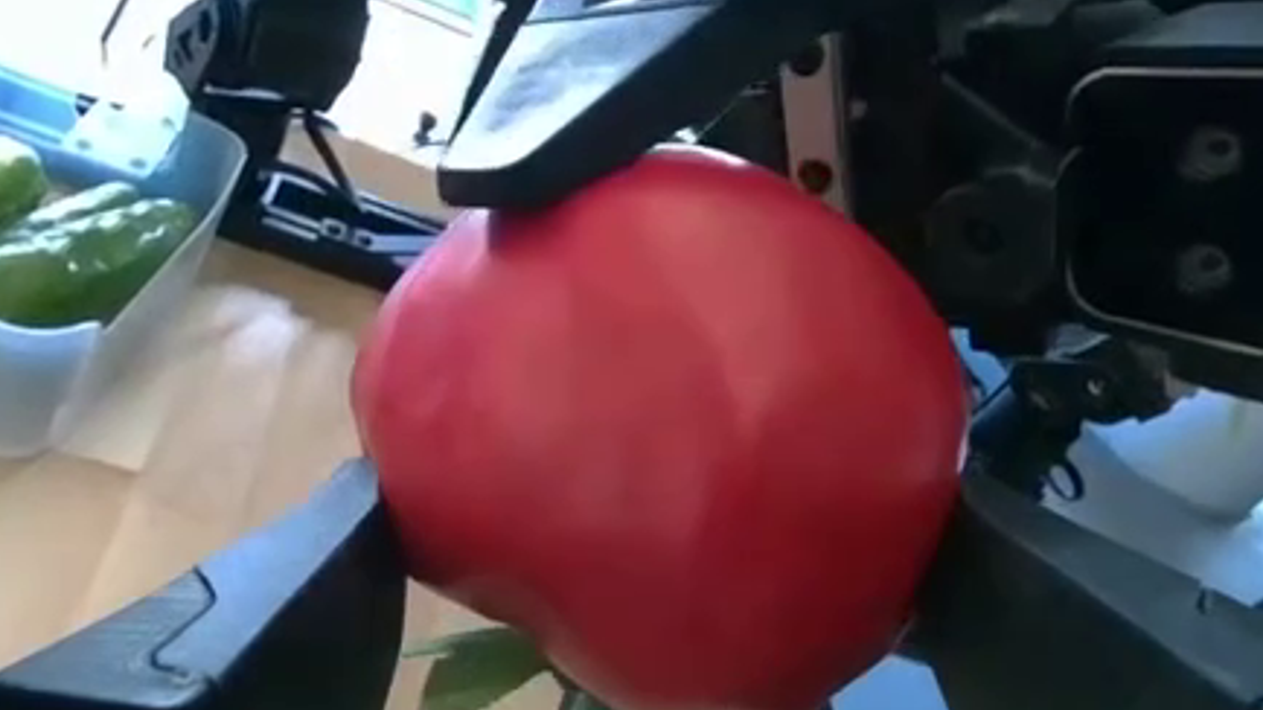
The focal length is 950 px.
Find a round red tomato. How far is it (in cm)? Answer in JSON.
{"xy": [662, 397], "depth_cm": 8.5}
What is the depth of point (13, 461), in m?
0.389
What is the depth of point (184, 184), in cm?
52.6
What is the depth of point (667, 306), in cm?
8.7
